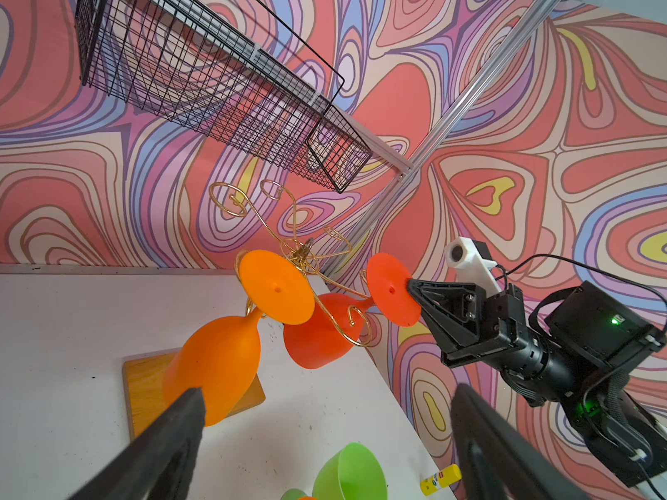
Can you tell how far the spot at pixel <594, 354> is from the camera in centimetres?
The spot at pixel <594, 354> sits about 28.7 cm away.
Report the depth value at the spot at pixel <344, 265>. [centimetres]
101.8 cm, roughly.
which of the spot at pixel <48, 231> and the spot at pixel <530, 243> does the camera see from farther away
Farther: the spot at pixel <530, 243>
Which one's nearer, the spot at pixel <187, 227> or the spot at pixel <64, 185>?
The nearer one is the spot at pixel <64, 185>.
